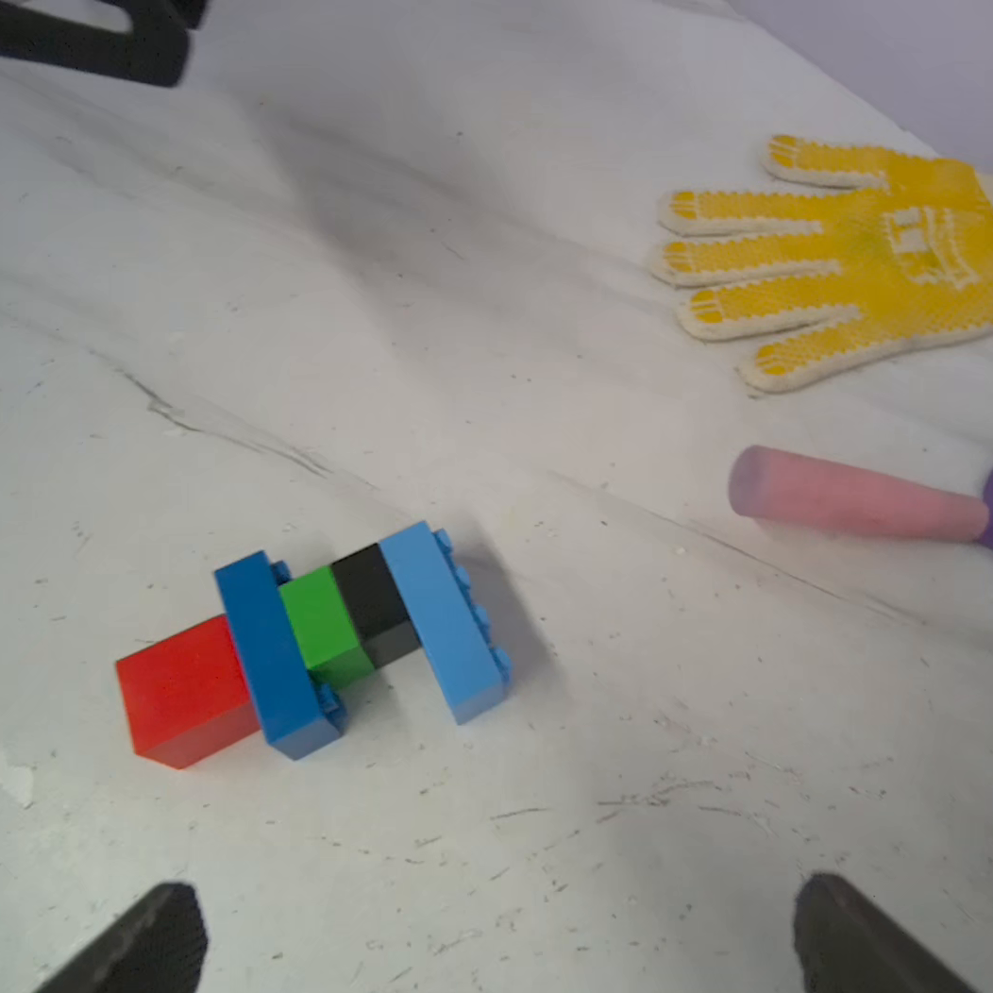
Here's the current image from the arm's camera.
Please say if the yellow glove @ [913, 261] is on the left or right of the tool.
right
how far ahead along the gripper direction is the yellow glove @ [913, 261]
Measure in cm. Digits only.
28.8
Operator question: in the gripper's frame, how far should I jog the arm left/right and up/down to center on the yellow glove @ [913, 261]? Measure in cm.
right 21.0 and up 6.7
